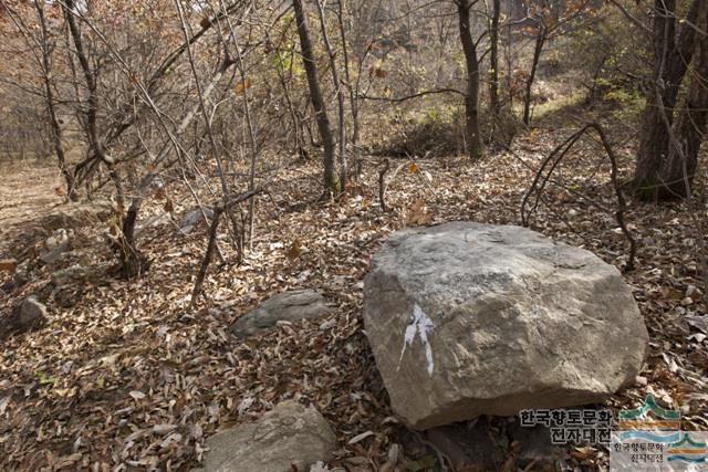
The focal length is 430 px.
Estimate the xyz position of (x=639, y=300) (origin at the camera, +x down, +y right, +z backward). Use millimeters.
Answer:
(414, 1845, -2756)

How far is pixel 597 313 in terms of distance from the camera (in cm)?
203

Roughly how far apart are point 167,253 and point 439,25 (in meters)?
12.1

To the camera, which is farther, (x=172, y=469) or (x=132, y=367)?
(x=132, y=367)

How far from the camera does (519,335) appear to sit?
186 centimetres

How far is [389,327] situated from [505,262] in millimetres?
675

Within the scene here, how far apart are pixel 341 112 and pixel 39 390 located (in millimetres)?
4167

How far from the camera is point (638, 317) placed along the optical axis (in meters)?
2.09

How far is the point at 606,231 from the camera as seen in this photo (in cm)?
377

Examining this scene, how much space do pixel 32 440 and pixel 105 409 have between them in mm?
466

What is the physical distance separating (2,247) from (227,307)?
16.8ft

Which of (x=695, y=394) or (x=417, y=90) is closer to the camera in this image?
(x=695, y=394)

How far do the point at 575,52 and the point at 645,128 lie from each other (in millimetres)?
9182

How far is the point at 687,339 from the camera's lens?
2.43 meters

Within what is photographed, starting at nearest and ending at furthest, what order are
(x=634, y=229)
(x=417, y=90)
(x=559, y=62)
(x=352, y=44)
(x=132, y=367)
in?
(x=132, y=367), (x=634, y=229), (x=352, y=44), (x=417, y=90), (x=559, y=62)

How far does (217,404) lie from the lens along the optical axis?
2674 mm

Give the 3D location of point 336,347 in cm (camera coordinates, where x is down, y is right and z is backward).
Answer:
(75, -12, -288)

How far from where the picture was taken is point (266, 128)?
18.7 feet

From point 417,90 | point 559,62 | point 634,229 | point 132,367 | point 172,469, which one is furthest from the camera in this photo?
point 559,62

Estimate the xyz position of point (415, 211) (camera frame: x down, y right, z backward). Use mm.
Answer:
(-221, 559, -3887)

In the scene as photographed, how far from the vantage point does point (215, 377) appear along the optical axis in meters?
2.88

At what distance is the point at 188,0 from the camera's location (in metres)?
4.28

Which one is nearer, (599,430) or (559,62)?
(599,430)
